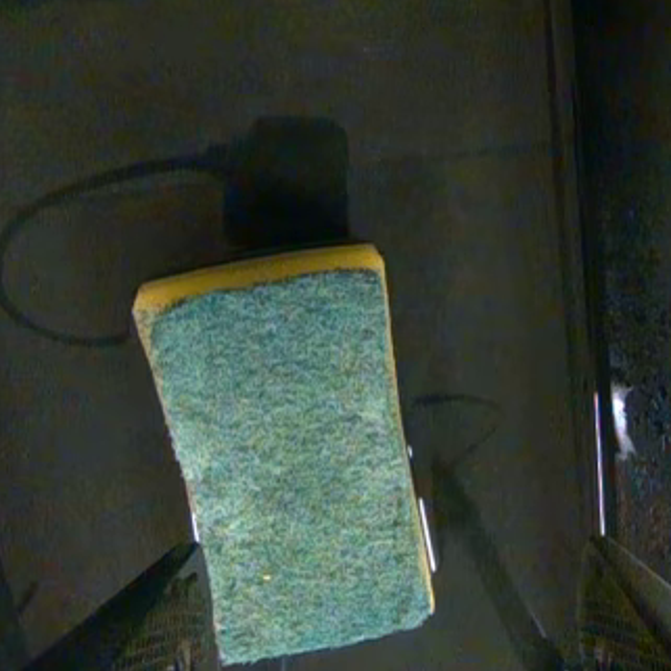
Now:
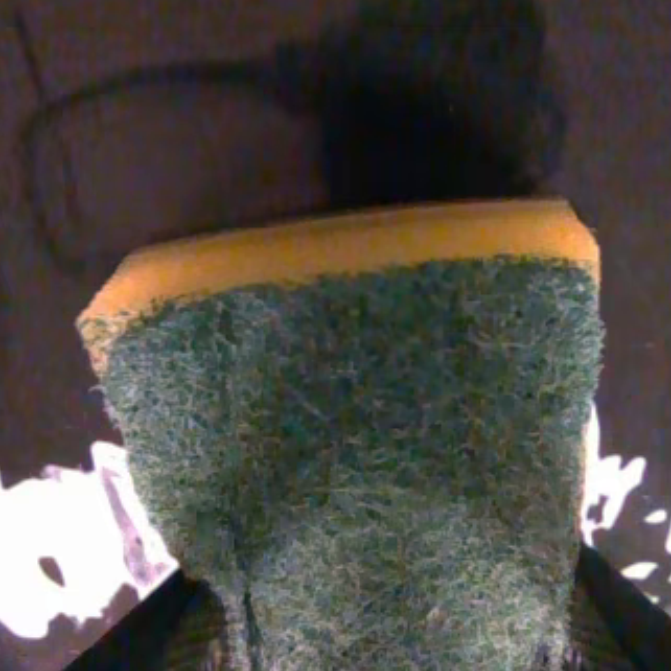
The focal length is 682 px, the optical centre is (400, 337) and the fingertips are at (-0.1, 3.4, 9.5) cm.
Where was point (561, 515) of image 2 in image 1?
[381, 393]
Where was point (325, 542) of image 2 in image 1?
[263, 417]
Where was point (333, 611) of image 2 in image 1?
[270, 455]
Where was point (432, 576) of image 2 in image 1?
[321, 432]
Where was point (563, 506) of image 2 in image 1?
[381, 388]
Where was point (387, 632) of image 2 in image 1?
[300, 462]
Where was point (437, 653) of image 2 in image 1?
[328, 476]
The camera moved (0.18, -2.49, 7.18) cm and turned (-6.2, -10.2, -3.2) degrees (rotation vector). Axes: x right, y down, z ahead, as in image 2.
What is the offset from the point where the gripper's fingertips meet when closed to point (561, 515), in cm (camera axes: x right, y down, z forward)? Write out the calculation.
Match in image 1: (381, 393)
Lens distortion: small
Without the rotation = (381, 393) rotated by (6.2, 10.2, 3.2) degrees = (502, 321)
Disparity in y = 321 - 515 = -194 px
Pixels from centre = 321 - 337 = -16 px
Depth = (focal length × move down - pixels from centre × move ahead) / disparity = (682 × (-2.49) - (-16) × 7.18) / (-194) = (-1698.18 - (-114.88)) / (-194) = -1583.3 / (-194) = 8.2 cm
Right of the camera = (x - centre x) × depth / focal length = (561 - 400) × 8.2 / 682 = 1.9 cm
Down from the camera = (y - centre y) × depth / focal length = (515 - 337) × 8.2 / 682 = 2.1 cm
From the fingertips = (right, down, depth) - fingertips = (1.9, 2.1, 8.2) - (-0.1, 3.4, 9.5) = (2.0, -1.3, -1.3) cm
Is that point where the fingertips would close? maybe
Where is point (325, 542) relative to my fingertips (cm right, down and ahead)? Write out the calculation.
Match in image 1: (263, 417)
Lens distortion: small
Without the rotation = (263, 417) rotated by (6.2, 10.2, 3.2) degrees = (385, 338)
Disparity in y = 338 - 542 = -204 px
Pixels from centre = 338 - 337 = 1 px
Depth = (focal length × move down - pixels from centre × move ahead) / disparity = (682 × (-2.49) - 1 × 7.18) / (-204) = (-1698.18 - 7.18) / (-204) = -1705.36 / (-204) = 8.4 cm
Right of the camera = (x - centre x) × depth / focal length = (325 - 400) × 8.4 / 682 = -0.9 cm
Down from the camera = (y - centre y) × depth / focal length = (542 - 337) × 8.4 / 682 = 2.5 cm
From the fingertips = (right, down, depth) - fingertips = (-0.9, 2.5, 8.4) - (-0.1, 3.4, 9.5) = (-0.8, -0.9, -1.1) cm
Is that point where the fingertips would close? maybe
